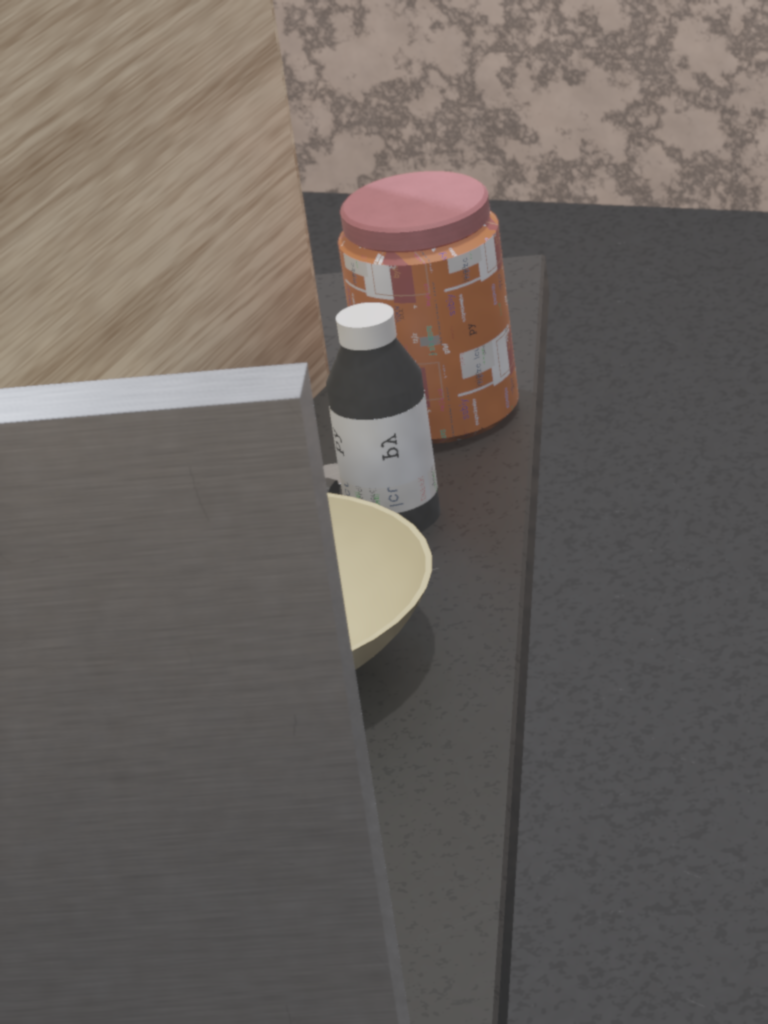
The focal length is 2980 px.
The camera sees the bottle seen at 381,417 at a depth of 1.55 m.
A string stretched from the bottle seen at 381,417 to the spot at 432,3 would measure 2.58 m.
The jar seen at 437,291 appears at a camera distance of 1.63 m.
Measured from the camera, the farther of the spot at 122,313 and the spot at 432,3 is the spot at 432,3.
Between the spot at 535,128 and the spot at 472,262, the one that lies farther from the camera is the spot at 535,128.
